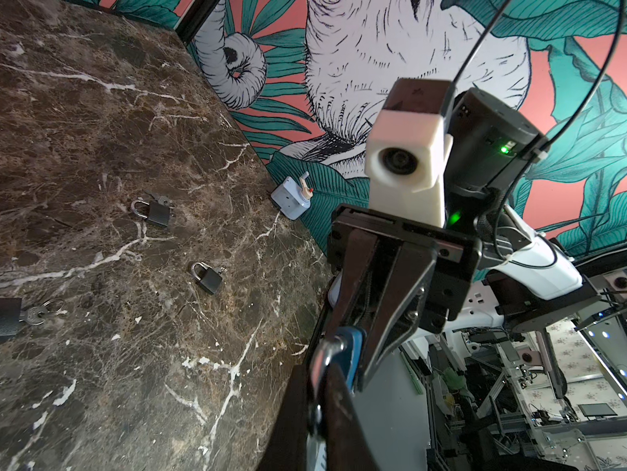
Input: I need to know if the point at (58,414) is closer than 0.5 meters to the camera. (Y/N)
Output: Y
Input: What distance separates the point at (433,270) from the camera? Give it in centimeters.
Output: 16.2 centimeters
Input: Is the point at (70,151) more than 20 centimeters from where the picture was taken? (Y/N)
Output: Y
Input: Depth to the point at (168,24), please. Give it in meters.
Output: 0.638 meters
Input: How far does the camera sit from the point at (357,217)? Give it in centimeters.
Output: 19.0 centimeters
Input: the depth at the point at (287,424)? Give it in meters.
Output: 0.068 meters
